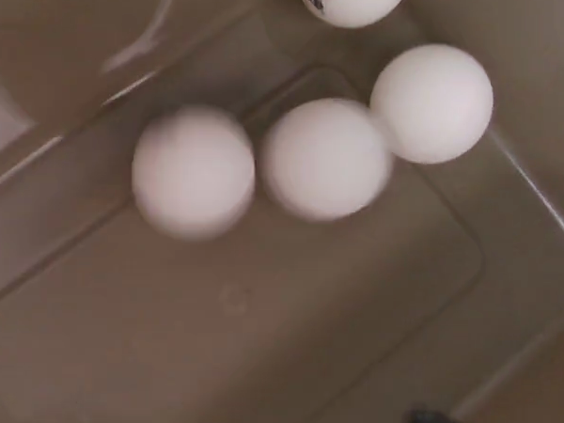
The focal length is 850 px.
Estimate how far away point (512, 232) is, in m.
0.317
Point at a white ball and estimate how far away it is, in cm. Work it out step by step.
Position in the image: (434, 96)
Edges: (409, 51), (460, 154)
Span in pixels = √((460 − 409)² + (154 − 51)²) = 115 px
Physical span ≈ 3.8 cm
Depth = focal length × physical span ÷ span in pixels = 850 × 3.8 ÷ 115 = 28.1 cm
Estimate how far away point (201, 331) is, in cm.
28.8
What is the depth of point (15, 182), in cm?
28.5
